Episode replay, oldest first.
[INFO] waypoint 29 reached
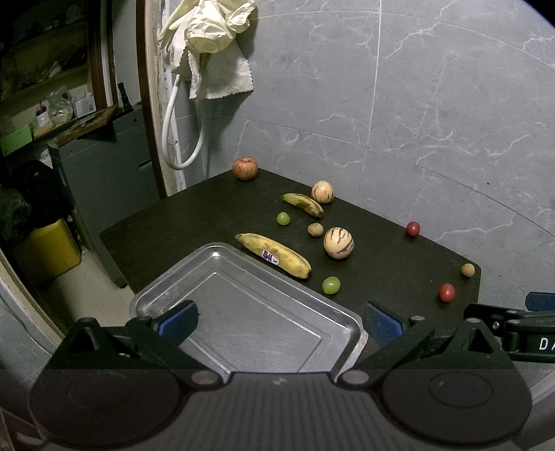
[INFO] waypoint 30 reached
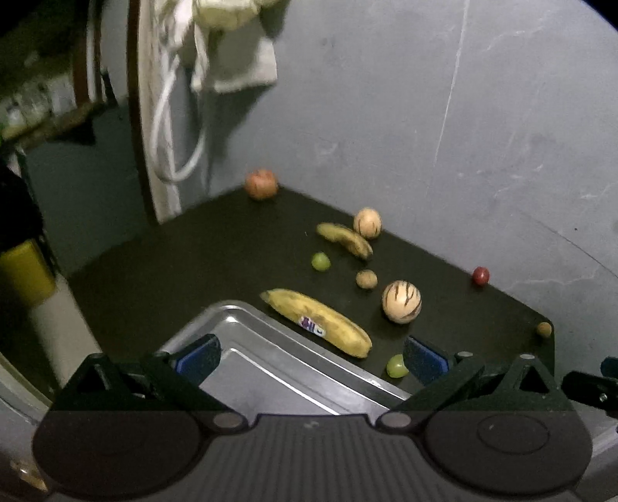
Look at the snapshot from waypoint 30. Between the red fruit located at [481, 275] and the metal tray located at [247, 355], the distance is 15.2 inches.
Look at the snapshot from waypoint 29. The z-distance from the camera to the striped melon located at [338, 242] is 16.4 inches.
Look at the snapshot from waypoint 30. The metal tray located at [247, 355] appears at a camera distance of 12.0 inches.
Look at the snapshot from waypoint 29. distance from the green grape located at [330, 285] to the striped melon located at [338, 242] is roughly 3.1 inches
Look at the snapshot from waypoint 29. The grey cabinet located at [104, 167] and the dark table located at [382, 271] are 46.3 inches apart.
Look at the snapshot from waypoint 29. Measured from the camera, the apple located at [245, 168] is 25.2 inches away.
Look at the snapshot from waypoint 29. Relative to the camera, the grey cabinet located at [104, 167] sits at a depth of 37.0 inches.
